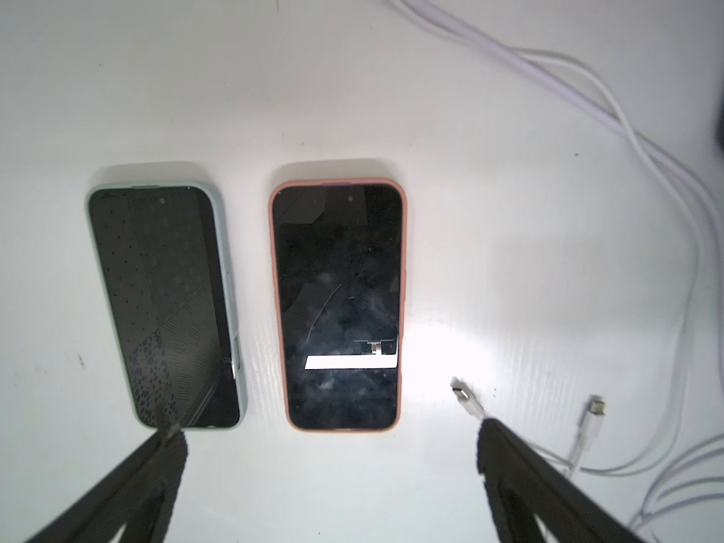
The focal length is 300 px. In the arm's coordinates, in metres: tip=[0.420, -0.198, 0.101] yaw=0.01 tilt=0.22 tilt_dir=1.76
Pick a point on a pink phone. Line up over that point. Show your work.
Pink phone: at (338, 306)
Where the gripper would land: (339, 323)
Offset right in the picture ≈ -0.001 m
Offset up in the picture ≈ 0.010 m
Picture right, in the arm's axes = (cos(yaw), sin(yaw)) = (cos(0.01), sin(0.01)) = (1.000, 0.010)
Picture up, in the arm's axes = (-sin(yaw), cos(yaw)) = (-0.010, 1.000)
Move = offset right × picture right + offset up × picture up = -0.001 × (1.000, 0.010) + 0.010 × (-0.010, 1.000) = (-0.001, 0.010) m
Target = tip + move = (0.420, -0.198) + (-0.001, 0.010) = (0.419, -0.188) m
Length of the move = √((-0.001)² + 0.010²) = 0.010 m
Lined up before the move (within 0.02 m)? 0.010 < 0.02, so yes
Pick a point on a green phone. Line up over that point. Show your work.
Green phone: at (164, 306)
Where the gripper would land: (339, 323)
Offset right in the picture ≈ -0.103 m
Offset up in the picture ≈ 0.007 m
Picture right, in the arm's axes = (cos(yaw), sin(yaw)) = (cos(0.01), sin(0.01)) = (1.000, 0.010)
Picture up, in the arm's axes = (-sin(yaw), cos(yaw)) = (-0.010, 1.000)
Move = offset right × picture right + offset up × picture up = -0.103 × (1.000, 0.010) + 0.007 × (-0.010, 1.000) = (-0.103, 0.006) m
Target = tip + move = (0.420, -0.198) + (-0.103, 0.006) = (0.317, -0.192) m
Length of the move = √((-0.103)² + 0.006²) = 0.103 m
Lined up before the move (within 0.02 m)? 0.103 ≥ 0.02, so no
